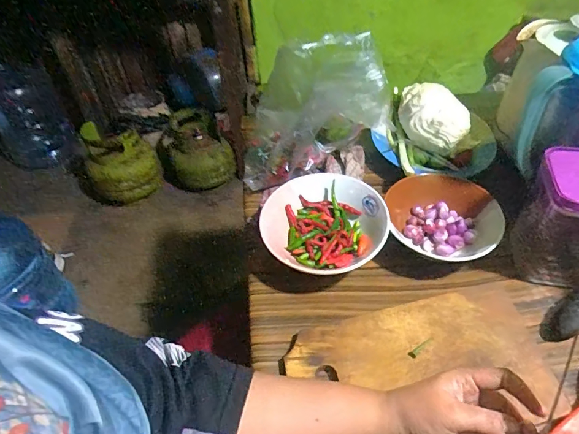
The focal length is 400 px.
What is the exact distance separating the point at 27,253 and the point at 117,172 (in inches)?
22.09

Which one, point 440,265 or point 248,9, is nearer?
point 440,265

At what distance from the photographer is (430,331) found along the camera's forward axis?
1.429 feet

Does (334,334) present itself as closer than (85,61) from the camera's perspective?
Yes

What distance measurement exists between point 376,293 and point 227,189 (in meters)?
1.288

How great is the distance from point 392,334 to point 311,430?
0.152 meters

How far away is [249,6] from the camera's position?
4.925 ft

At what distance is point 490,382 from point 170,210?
1522mm

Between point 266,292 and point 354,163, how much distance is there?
0.807 feet

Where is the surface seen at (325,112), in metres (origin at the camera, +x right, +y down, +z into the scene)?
(0.052, -0.144, 0.545)

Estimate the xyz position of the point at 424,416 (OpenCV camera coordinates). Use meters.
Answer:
(0.112, 0.165, 0.315)

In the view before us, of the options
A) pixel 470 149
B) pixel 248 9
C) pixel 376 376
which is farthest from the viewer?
pixel 248 9

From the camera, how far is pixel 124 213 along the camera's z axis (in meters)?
1.672

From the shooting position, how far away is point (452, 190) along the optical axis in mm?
563

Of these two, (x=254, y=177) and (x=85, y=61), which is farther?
(x=85, y=61)

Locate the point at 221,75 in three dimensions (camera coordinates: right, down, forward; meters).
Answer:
(-0.289, -0.618, 1.782)

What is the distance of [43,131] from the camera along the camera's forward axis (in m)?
1.685

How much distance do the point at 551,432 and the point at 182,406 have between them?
0.343m

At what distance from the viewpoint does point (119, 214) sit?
1666 millimetres

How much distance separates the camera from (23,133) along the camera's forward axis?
5.525 ft

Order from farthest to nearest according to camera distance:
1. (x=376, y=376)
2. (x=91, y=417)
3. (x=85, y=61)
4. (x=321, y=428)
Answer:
(x=85, y=61) → (x=376, y=376) → (x=321, y=428) → (x=91, y=417)

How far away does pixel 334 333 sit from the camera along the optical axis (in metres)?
0.452

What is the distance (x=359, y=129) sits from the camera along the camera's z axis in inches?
26.20
